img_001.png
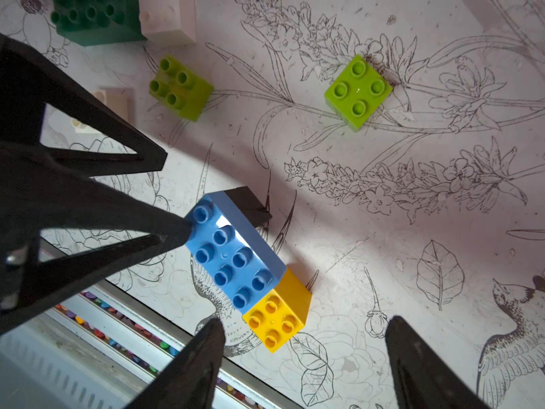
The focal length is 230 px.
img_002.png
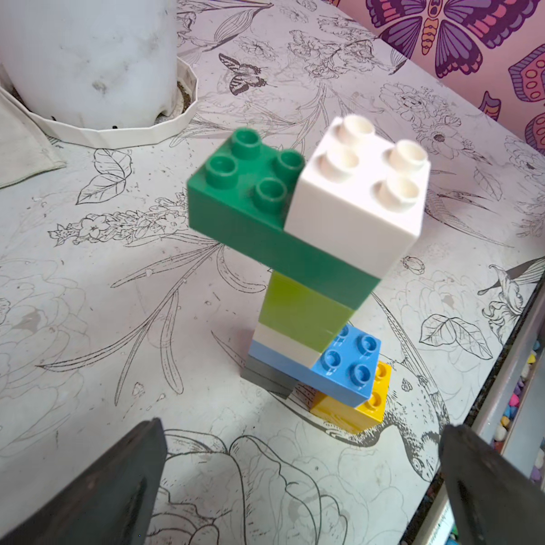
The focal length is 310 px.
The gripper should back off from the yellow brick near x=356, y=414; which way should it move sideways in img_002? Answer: left
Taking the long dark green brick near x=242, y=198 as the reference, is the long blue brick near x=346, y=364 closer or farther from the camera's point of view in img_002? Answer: farther
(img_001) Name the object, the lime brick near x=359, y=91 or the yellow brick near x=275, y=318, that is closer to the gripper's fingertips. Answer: yellow brick
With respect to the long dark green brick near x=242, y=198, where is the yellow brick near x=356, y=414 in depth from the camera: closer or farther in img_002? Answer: farther
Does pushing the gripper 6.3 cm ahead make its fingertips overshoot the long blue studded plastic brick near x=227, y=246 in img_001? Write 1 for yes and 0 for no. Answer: 1
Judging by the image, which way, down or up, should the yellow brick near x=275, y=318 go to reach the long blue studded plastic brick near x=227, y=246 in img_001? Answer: up
